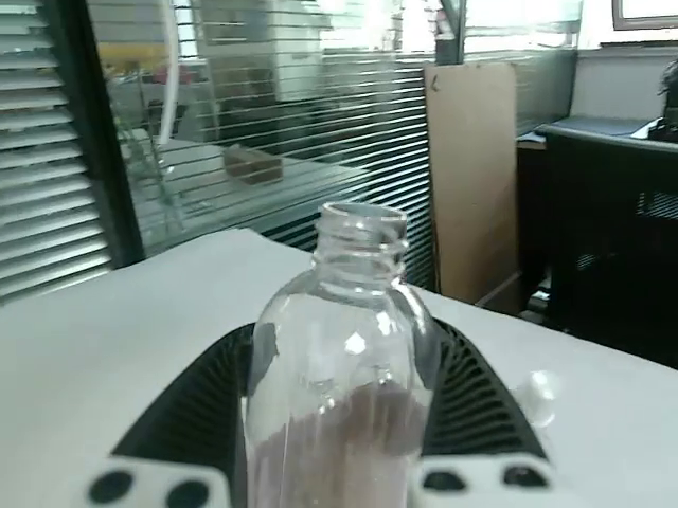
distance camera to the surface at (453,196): 116 cm
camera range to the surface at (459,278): 124 cm
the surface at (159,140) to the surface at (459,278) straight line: 82 cm
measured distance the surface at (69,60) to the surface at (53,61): 2 cm
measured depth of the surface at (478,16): 127 cm
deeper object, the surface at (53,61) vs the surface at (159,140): The surface at (159,140)
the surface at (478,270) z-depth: 132 cm
